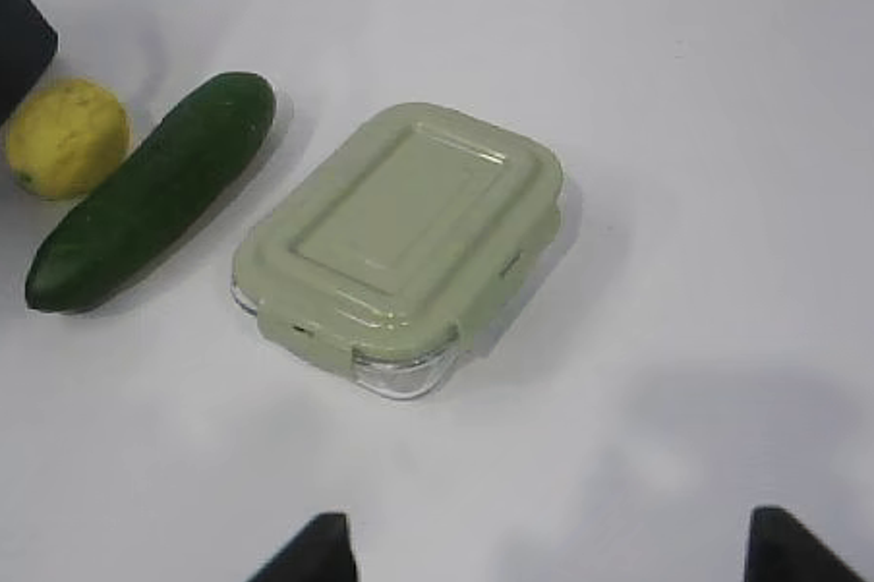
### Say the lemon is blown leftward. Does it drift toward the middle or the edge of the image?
the edge

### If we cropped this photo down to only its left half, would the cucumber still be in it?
yes

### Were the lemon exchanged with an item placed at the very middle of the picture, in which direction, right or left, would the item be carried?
left

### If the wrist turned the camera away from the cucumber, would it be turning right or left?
right

